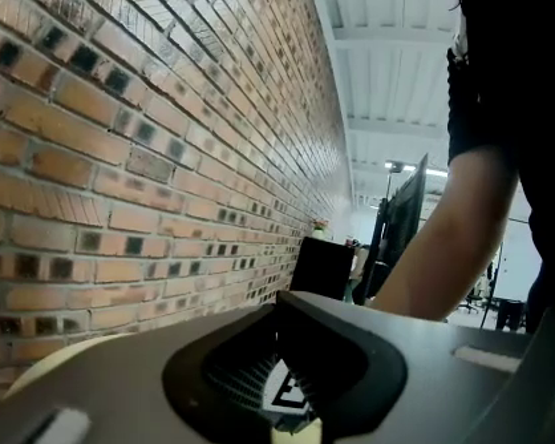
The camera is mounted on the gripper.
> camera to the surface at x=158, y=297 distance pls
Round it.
49 cm, roughly.
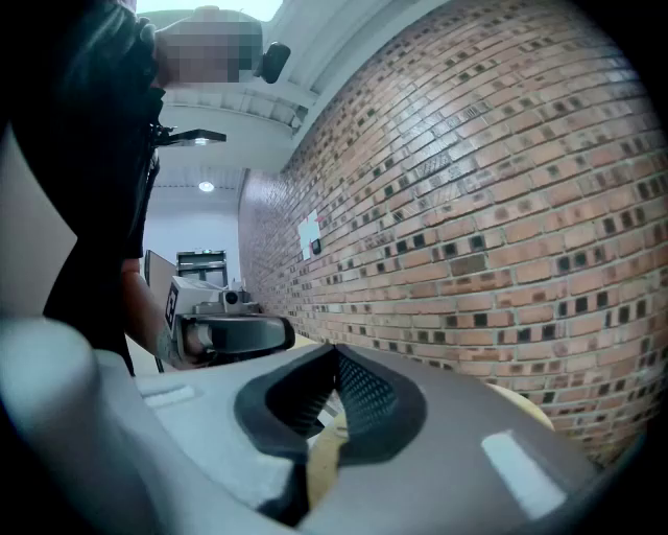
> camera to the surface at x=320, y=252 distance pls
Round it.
105 cm, roughly.
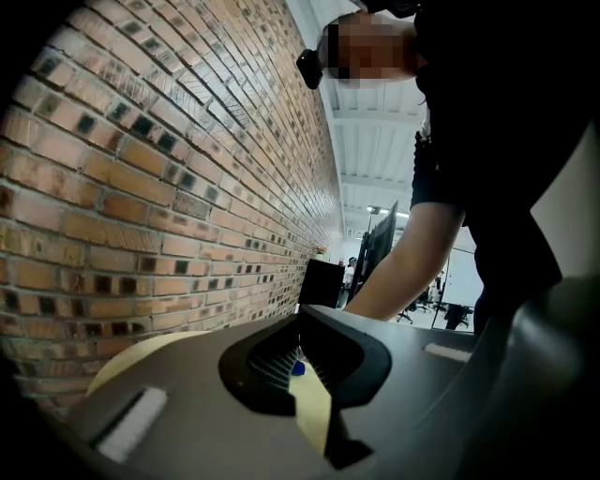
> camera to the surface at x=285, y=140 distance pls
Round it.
71 cm, roughly.
